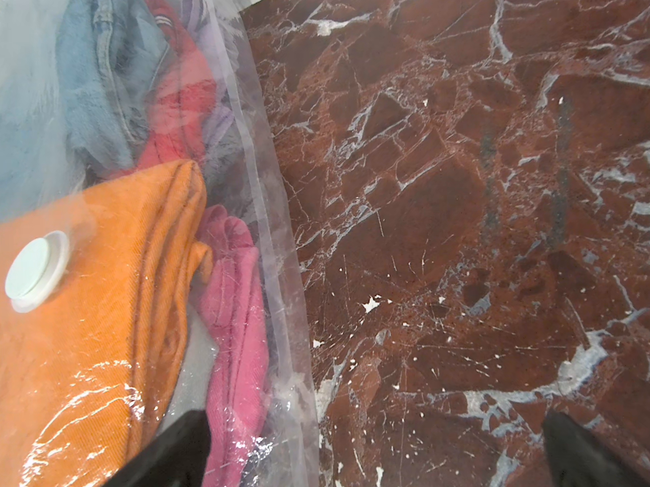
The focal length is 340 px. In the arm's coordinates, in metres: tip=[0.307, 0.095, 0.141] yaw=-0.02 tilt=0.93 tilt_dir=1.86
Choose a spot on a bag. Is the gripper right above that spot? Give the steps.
Bag: at (281, 252)
Going straight down, the gripper lands at: (455, 407)
Error right in the image ≈ -0.136 m
Error up in the image ≈ 0.109 m
Image right, in the arm's axes = (cos(yaw), sin(yaw)) = (cos(-0.02), sin(-0.02)) = (1.000, -0.020)
Image up, in the arm's axes = (-sin(yaw), cos(yaw)) = (0.020, 1.000)
Move = error right × image right + error up × image up = -0.136 × (1.000, -0.020) + 0.109 × (0.020, 1.000) = (-0.134, 0.112) m
New position = tip + move = (0.307, 0.095) + (-0.134, 0.112) = (0.173, 0.207) m
Distance to move = √((-0.134)² + 0.112²) = 0.175 m
Lined up (within 0.02 m)? 0.175 ≥ 0.02, so no
